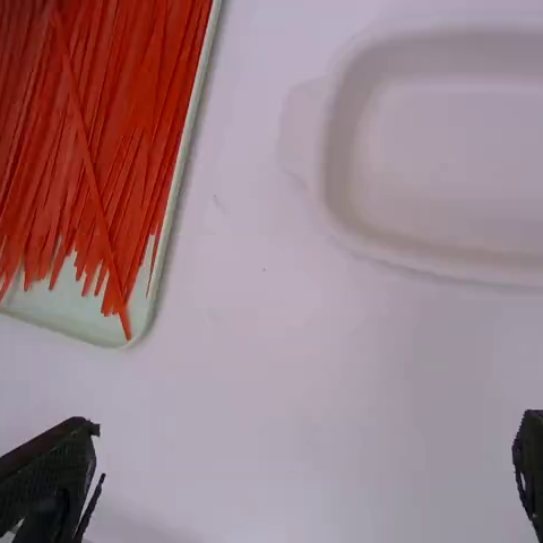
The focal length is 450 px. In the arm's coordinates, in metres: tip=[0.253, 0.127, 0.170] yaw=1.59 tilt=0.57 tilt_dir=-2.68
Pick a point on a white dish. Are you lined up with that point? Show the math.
White dish: at (484, 147)
Where the gripper would land: (391, 346)
Gap right in the image: about 0.061 m
Gap up in the image: about 0.126 m
Image right, in the arm's axes = (cos(yaw), sin(yaw)) = (cos(1.59), sin(1.59)) = (-0.019, 1.000)
Image up, in the arm's axes = (-sin(yaw), cos(yaw)) = (-1.000, -0.019)
Move = gap right * image right + gap up * image up = 0.061 * (-0.019, 1.000) + 0.126 * (-1.000, -0.019) = (-0.127, 0.059) m
New position = tip + move = (0.253, 0.127) + (-0.127, 0.059) = (0.126, 0.186) m
Length of the move = sqrt((-0.127)^2 + 0.059^2) = 0.140 m
Lined up (within 0.02 m)? 0.140 >= 0.02, so no
